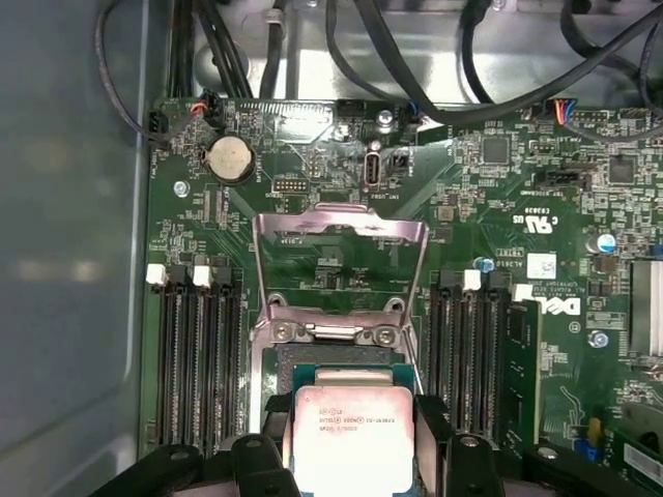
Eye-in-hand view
<question>is the camera less than 0.4 metres away from the point at (622, 342)
(Y/N)</question>
<answer>Y</answer>
<question>How far into the scene is the point at (9, 368), counting from the camera? A rough figure will do.</question>
<answer>0.12 metres</answer>
<question>Find the real distance, not the image one, between the point at (152, 325) and the point at (198, 271). A rough figure will do.</question>
<answer>0.04 metres</answer>
<question>Looking at this photo, what's the depth of the point at (52, 285)? A rough figure will do.</question>
<answer>0.14 metres</answer>
<question>How far apart, point to point, are the point at (9, 368) and the point at (615, 262)? A rough figure will do.</question>
<answer>0.24 metres</answer>
<question>Camera distance of the point at (198, 271)? A rough figure will do.</question>
<answer>0.18 metres</answer>
<question>Tell me how far into the scene the point at (615, 262) sits, measured from the camera. A rough figure will do.</question>
<answer>0.19 metres</answer>
